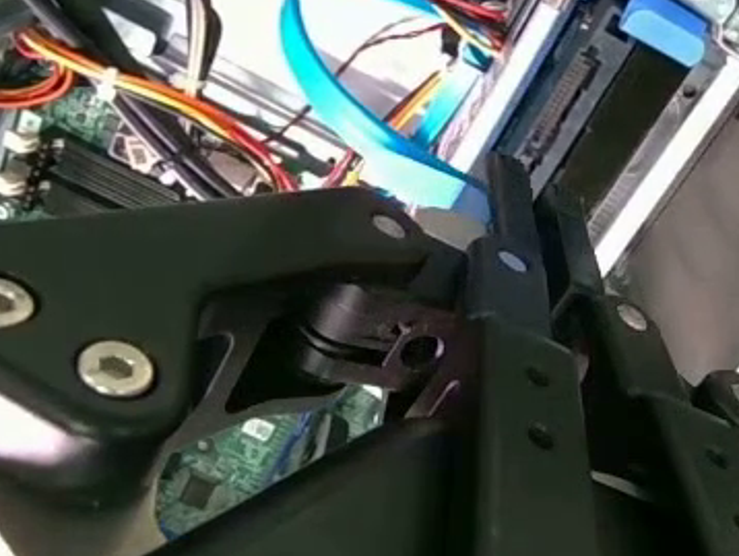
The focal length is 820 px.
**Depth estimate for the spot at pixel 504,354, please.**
Around 92 millimeters

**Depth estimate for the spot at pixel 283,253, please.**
Around 98 millimeters

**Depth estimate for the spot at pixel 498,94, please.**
Around 179 millimeters

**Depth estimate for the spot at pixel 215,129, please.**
Around 250 millimeters

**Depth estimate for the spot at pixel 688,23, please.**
Around 151 millimeters

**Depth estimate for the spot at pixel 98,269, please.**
Around 83 millimeters

